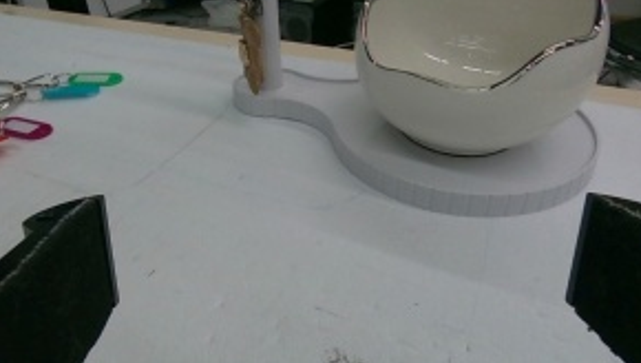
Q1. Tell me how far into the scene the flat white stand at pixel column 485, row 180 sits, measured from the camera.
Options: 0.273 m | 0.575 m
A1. 0.273 m

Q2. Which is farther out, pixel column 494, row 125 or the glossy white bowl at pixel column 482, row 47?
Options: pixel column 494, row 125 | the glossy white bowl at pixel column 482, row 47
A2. the glossy white bowl at pixel column 482, row 47

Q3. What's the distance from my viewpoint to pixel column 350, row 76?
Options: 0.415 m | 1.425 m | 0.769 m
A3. 0.415 m

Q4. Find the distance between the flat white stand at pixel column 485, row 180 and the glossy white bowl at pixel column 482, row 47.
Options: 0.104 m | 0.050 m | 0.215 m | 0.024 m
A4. 0.104 m

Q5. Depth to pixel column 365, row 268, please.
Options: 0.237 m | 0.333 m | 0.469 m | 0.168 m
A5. 0.237 m

